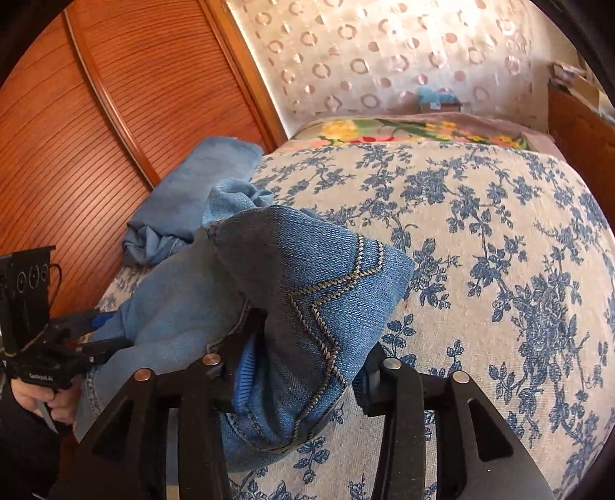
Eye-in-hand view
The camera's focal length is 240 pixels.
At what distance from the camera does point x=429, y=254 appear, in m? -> The camera is 0.155 m from point x=429, y=254.
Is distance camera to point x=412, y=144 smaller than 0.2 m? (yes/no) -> no
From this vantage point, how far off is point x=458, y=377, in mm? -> Somewhere near 60 mm.
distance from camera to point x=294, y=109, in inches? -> 74.6 in from the camera.
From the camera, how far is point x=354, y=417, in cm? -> I'd say 10.4 cm.
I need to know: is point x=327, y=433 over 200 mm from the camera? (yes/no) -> no
